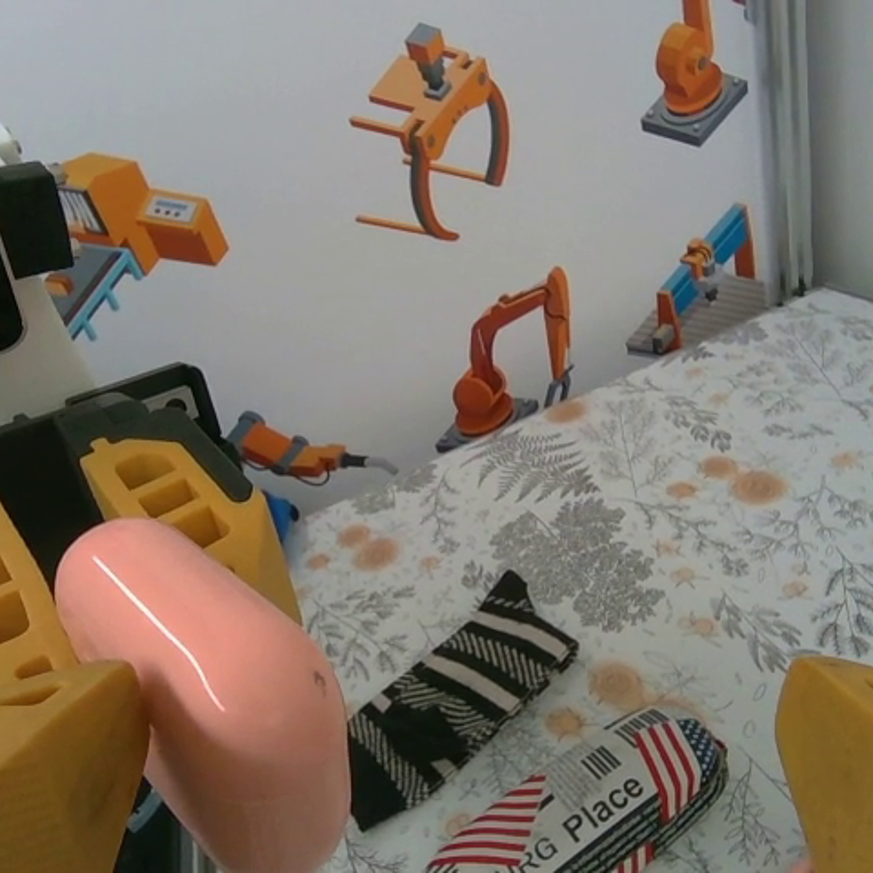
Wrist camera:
[request] Once the photo is flipped left to right, which side of the frame holds the flag-printed packet near (612, 801), right or left?
[reply] left
[request] Should a rope on the flag-printed packet near (612, 801) be pulled rightwards to centre it in the frame?
[reply] no
